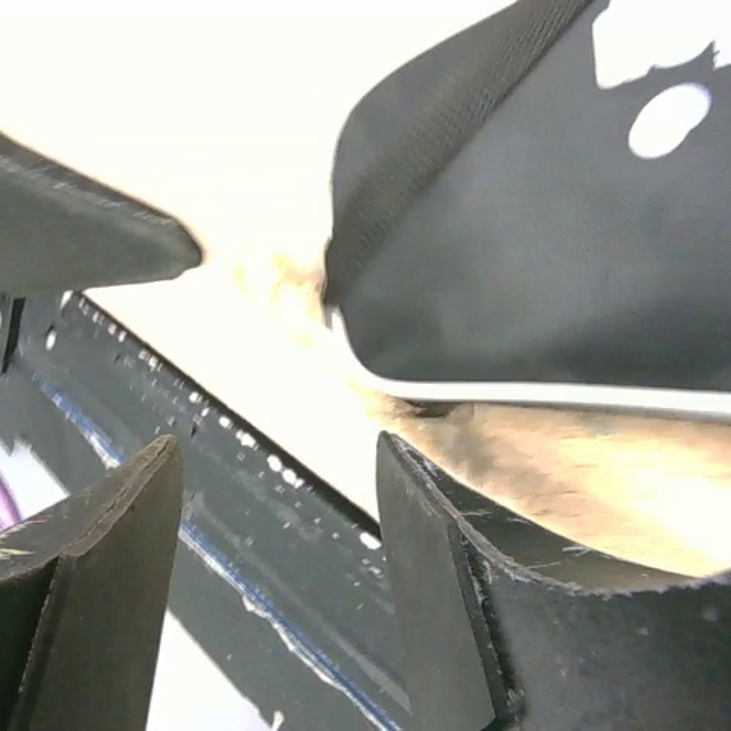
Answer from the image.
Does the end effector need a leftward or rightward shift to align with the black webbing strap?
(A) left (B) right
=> (B) right
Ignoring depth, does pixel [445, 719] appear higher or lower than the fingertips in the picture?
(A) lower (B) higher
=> (A) lower
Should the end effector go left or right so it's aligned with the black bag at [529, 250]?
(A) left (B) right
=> (B) right
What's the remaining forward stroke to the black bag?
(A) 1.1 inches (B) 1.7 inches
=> (A) 1.1 inches
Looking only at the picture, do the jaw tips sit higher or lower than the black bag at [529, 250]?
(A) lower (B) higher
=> (A) lower
